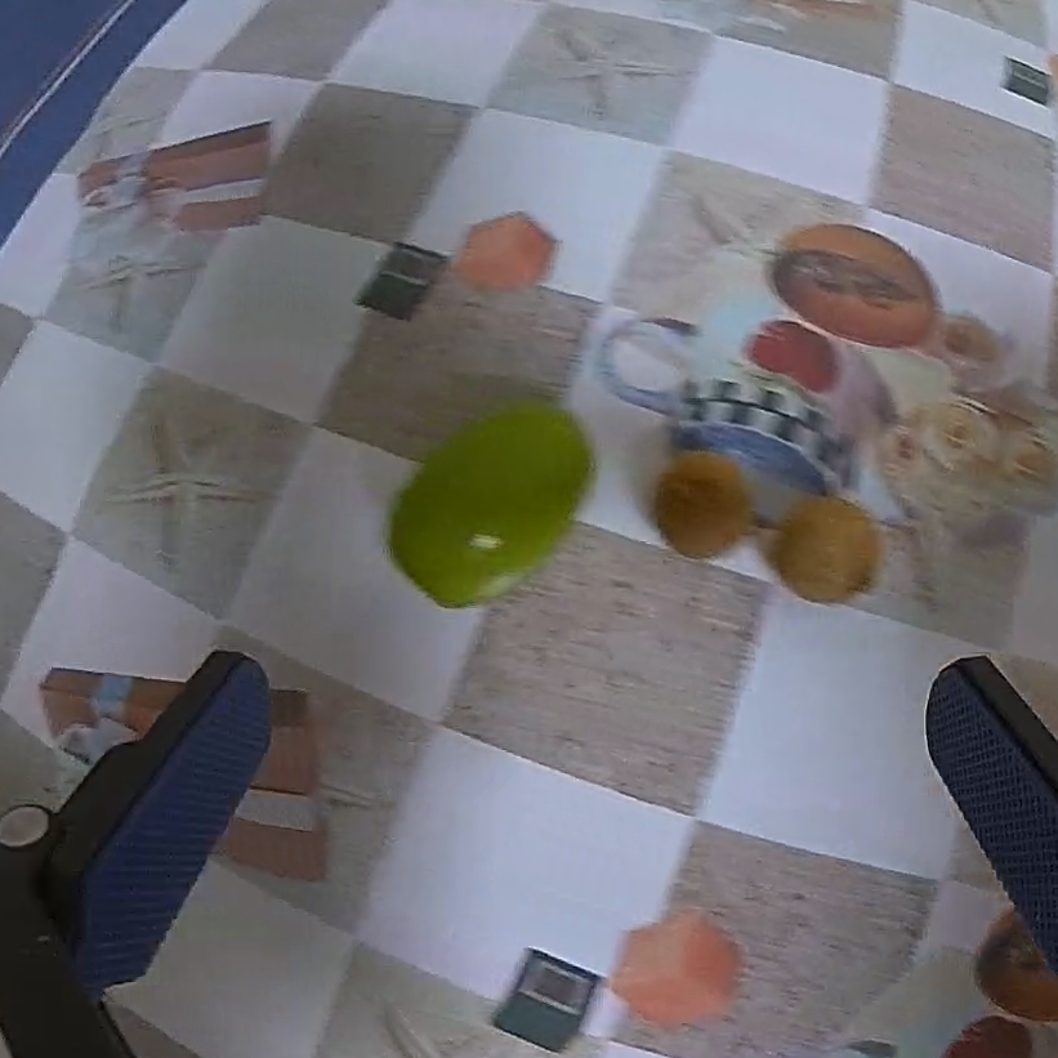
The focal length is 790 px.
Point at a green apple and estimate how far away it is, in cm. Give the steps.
Position in the image: (487, 504)
Endpoints: (404, 575), (581, 431)
Span in pixels = √((581 - 404)² + (575 - 431)²) = 228 px
Real span ≈ 5.3 cm
Distance = focal length × real span / span in pixels = 790 × 5.3 / 228 = 18.4 cm
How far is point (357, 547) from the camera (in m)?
0.201
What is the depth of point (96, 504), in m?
0.209
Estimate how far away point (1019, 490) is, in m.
0.196
